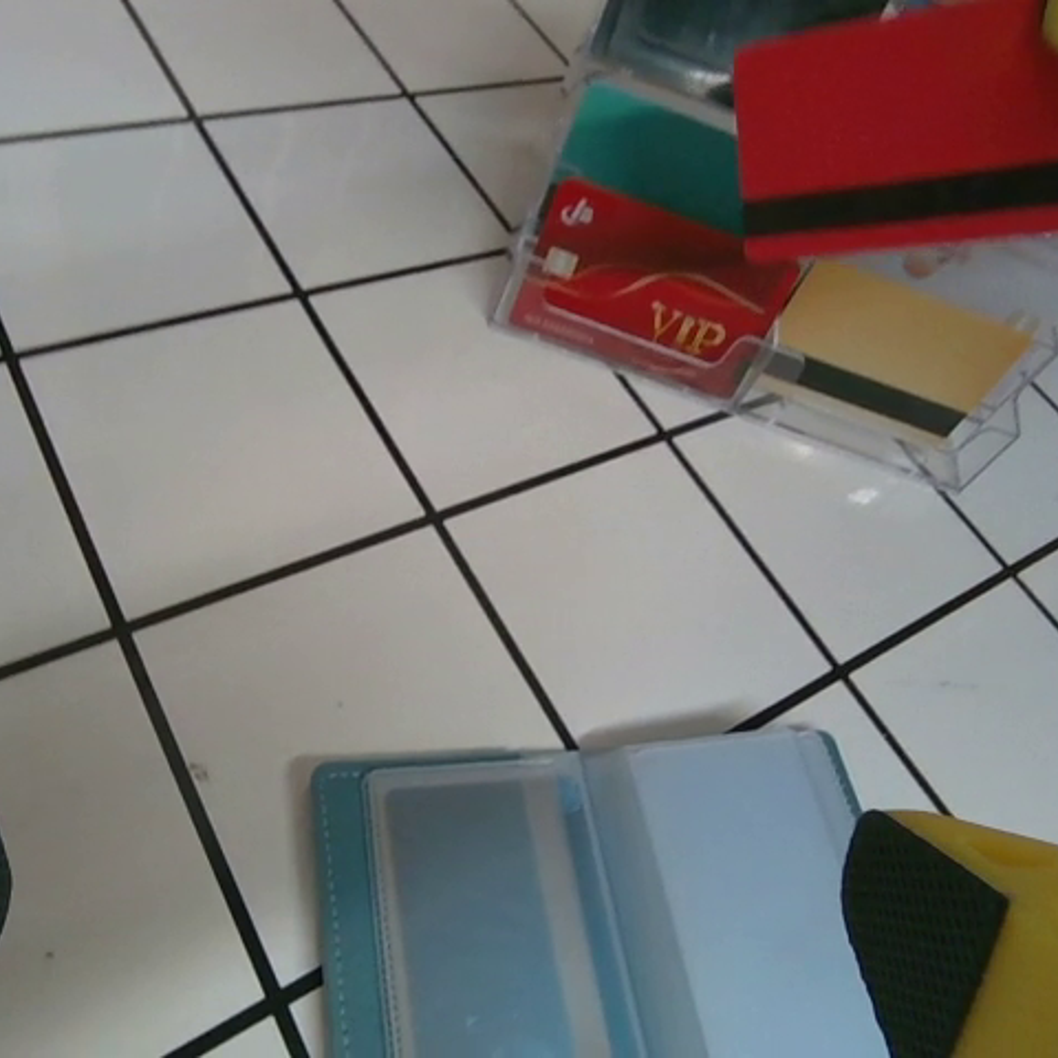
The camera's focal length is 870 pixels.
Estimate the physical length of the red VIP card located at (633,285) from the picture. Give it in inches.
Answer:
3.5in.
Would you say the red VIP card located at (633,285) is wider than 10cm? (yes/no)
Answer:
No.
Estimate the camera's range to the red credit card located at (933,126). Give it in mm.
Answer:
198mm.
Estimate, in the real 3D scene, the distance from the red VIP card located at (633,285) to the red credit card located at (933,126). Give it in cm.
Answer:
12.1cm.
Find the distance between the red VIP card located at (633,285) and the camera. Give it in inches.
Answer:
12.3in.
